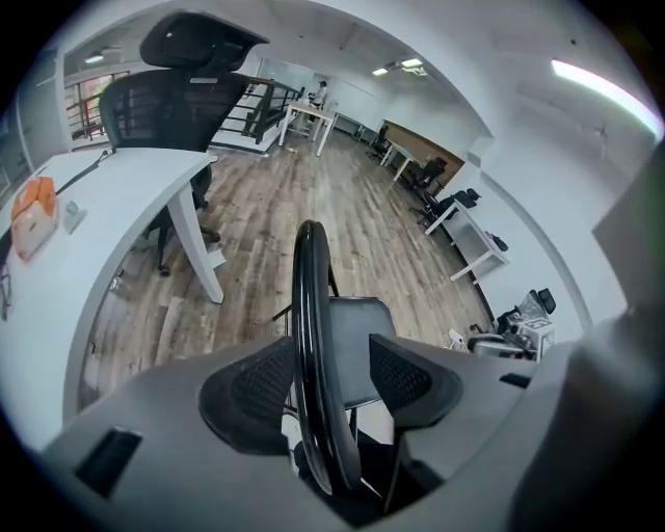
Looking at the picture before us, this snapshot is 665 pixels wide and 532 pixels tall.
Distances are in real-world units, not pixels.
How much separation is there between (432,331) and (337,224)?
1.371 metres

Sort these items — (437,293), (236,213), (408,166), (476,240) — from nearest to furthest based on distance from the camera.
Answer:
(236,213) → (437,293) → (476,240) → (408,166)

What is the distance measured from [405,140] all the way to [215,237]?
519.3 cm

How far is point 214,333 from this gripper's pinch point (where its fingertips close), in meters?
0.884

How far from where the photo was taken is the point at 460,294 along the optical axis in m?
1.795

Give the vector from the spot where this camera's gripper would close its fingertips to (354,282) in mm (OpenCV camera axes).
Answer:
(164, 101, 1097)

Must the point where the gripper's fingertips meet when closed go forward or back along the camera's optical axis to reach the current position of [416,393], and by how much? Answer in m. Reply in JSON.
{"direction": "back", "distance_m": 0.058}

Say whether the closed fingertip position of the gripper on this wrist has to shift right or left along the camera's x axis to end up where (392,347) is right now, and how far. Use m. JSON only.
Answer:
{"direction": "right", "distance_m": 0.022}

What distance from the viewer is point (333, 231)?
144.0 cm

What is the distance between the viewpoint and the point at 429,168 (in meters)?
2.755

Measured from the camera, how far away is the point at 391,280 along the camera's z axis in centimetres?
139.2

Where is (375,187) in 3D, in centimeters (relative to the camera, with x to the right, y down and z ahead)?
(76.3, -133.6, 259.1)

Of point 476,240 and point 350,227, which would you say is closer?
point 350,227

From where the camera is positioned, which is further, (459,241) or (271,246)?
(459,241)

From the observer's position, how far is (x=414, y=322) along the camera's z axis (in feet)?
3.980

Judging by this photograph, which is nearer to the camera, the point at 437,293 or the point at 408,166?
the point at 437,293

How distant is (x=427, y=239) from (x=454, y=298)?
1012 mm

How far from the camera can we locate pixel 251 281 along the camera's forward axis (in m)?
0.894

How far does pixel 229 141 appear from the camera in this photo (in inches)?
61.96

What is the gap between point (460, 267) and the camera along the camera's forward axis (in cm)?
226.2

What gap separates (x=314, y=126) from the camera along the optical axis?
330.5 centimetres

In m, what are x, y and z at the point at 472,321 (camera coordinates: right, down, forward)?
(1.819, 0.776, 1.574)

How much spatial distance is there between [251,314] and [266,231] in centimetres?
63.1

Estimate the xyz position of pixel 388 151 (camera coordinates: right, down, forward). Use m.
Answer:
(1.596, -3.216, 3.837)

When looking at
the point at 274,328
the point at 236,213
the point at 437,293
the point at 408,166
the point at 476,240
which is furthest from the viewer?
the point at 408,166

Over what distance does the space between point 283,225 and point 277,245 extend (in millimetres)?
213

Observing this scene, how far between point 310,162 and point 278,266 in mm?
1897
